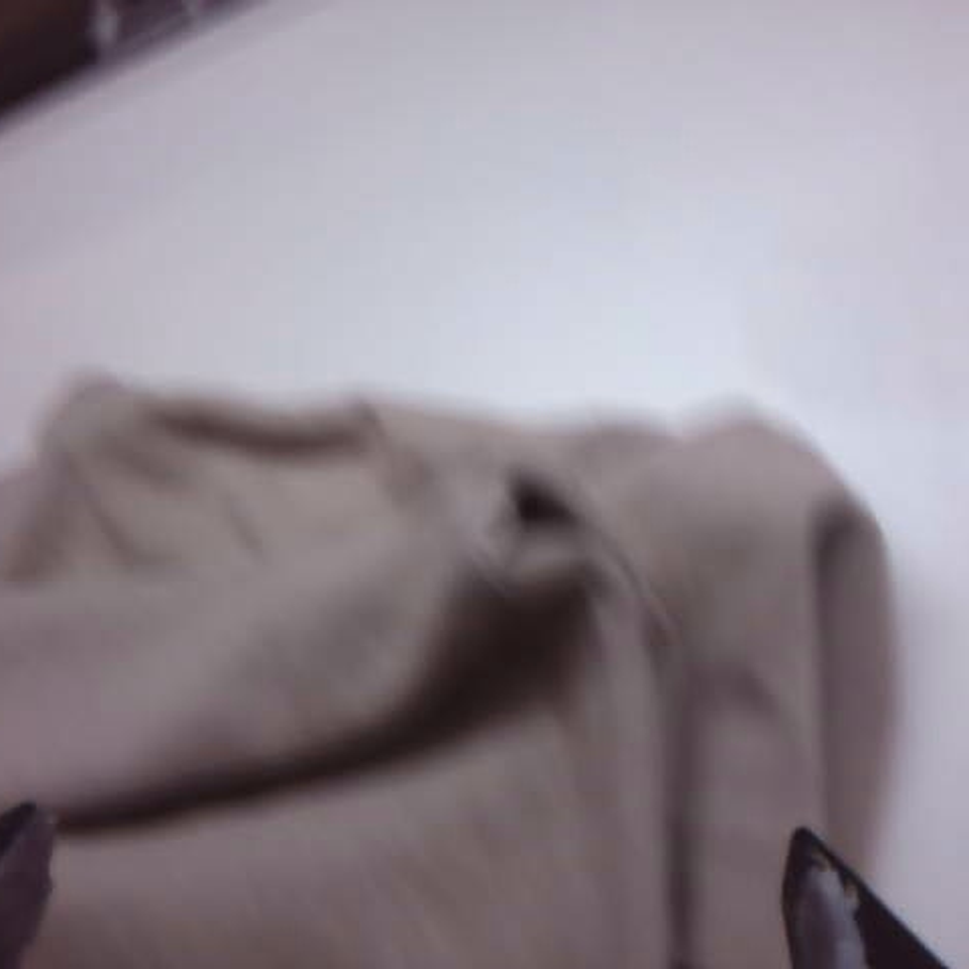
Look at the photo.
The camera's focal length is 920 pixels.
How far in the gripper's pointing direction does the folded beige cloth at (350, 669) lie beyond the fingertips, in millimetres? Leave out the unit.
59
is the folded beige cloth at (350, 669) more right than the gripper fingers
No.
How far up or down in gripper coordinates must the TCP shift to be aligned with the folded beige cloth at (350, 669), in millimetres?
down: 32
